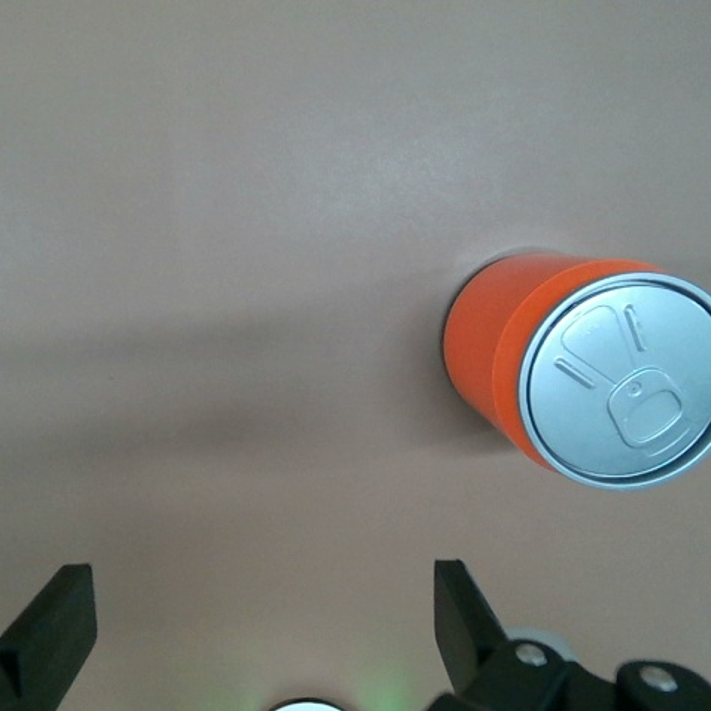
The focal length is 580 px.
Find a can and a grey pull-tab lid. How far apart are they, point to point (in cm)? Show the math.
Can: pixel (602, 364), depth ~ 42.1 cm
Grey pull-tab lid: pixel (632, 371), depth ~ 42.2 cm
Difference across the image ~ 2.3 cm
Depth difference = 42.2 - 42.1 = 0.1 cm
Straight-line distance = sqrt(difference across the image**2 + depth difference**2) = sqrt(2.3**2 + 0.1**2) = 2.3 cm
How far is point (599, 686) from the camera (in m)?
0.103
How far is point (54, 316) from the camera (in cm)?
61.2
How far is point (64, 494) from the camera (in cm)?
65.6
